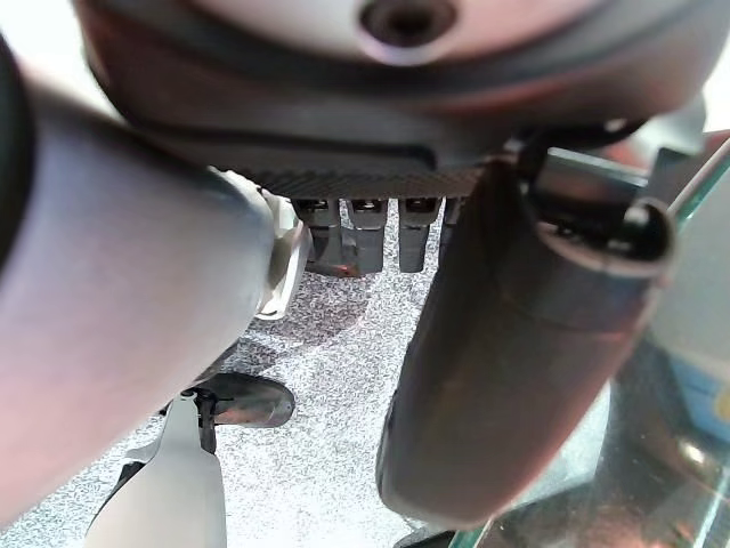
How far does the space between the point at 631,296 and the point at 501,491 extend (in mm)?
52

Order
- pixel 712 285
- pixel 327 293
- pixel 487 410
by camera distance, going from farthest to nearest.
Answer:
pixel 327 293, pixel 712 285, pixel 487 410

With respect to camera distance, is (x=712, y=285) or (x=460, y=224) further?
(x=712, y=285)

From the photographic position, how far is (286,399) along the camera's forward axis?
53.9cm

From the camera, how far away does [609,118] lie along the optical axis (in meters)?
0.051

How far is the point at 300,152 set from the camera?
6.1cm

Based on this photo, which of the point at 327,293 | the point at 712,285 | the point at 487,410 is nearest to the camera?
the point at 487,410

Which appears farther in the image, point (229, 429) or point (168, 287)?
point (229, 429)

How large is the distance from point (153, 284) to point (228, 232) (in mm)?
27

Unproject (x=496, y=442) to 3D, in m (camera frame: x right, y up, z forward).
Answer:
(0.022, -0.030, 0.068)

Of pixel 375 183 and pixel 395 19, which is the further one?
pixel 375 183

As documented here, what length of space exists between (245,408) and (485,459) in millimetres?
489

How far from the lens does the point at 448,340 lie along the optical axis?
6.2 cm

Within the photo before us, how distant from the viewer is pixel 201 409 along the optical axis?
0.431 metres

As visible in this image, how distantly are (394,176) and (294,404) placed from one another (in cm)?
54.9

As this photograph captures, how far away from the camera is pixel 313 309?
0.534 metres

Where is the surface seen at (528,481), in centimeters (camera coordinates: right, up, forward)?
(3.1, -4.1, 7.4)

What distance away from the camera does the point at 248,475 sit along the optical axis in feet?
1.903

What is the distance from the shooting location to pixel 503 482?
74 millimetres

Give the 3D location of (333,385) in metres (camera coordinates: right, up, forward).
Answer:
(-0.079, -0.158, 0.565)

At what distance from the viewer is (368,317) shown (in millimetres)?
548

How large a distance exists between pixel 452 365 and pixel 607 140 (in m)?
0.043

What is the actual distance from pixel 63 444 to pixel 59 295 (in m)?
0.031
